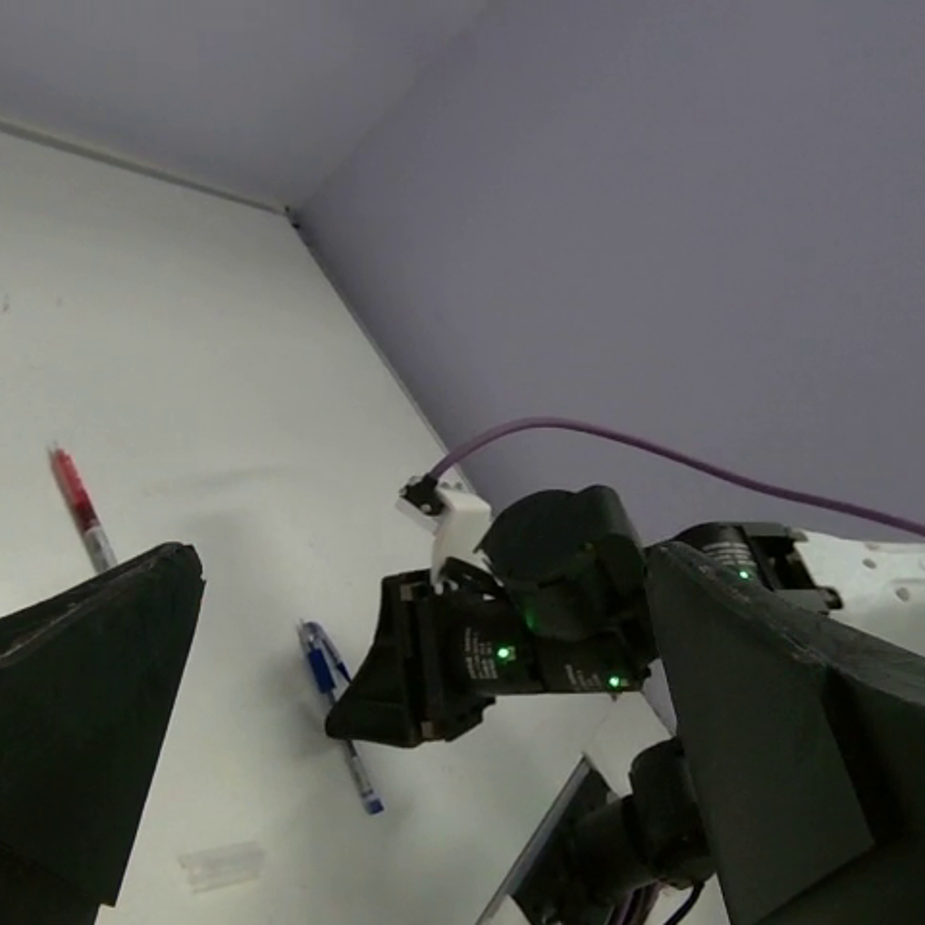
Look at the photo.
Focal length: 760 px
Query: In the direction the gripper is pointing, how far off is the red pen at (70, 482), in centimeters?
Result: That'd be 19.4 cm.
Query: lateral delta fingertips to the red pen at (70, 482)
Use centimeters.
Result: Looks like 21.8 cm left.
